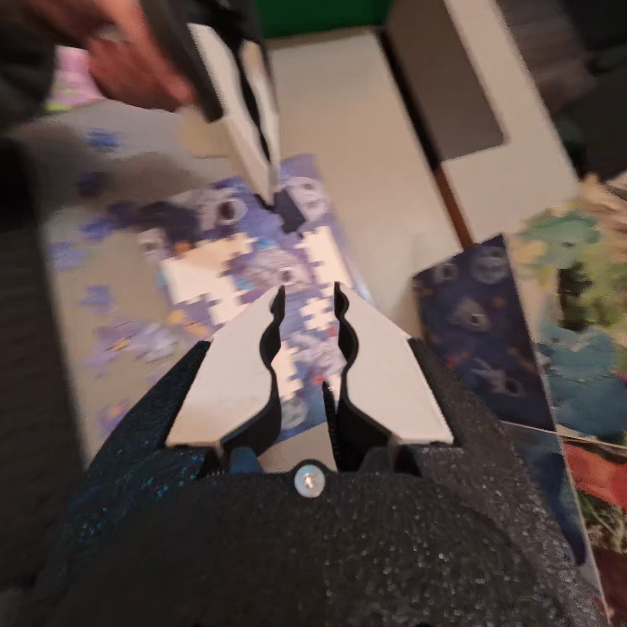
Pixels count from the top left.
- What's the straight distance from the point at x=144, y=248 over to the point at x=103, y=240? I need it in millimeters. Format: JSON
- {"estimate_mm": 47}
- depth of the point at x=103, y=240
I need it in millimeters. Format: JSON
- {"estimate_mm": 296}
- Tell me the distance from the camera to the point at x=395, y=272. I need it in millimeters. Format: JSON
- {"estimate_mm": 305}
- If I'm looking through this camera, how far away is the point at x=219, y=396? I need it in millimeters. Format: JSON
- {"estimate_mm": 73}
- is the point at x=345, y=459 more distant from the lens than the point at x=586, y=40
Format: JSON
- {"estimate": false}
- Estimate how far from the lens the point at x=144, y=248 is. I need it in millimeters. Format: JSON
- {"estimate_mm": 297}
